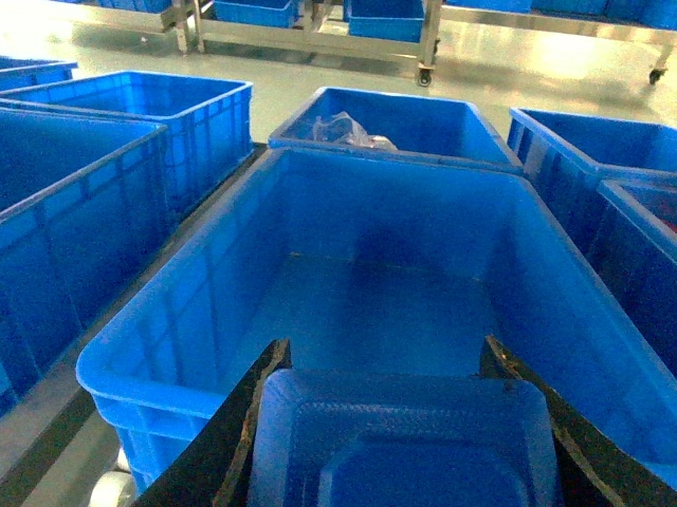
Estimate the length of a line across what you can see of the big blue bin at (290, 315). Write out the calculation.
True span ≈ 33.4 cm
Endpoints: (108, 324), (615, 300)
Apparent span = √((615 − 108)² + (324 − 300)²) = 508 px
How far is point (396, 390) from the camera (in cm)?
6.7
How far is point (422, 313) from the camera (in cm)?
53.4
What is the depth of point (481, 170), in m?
0.544
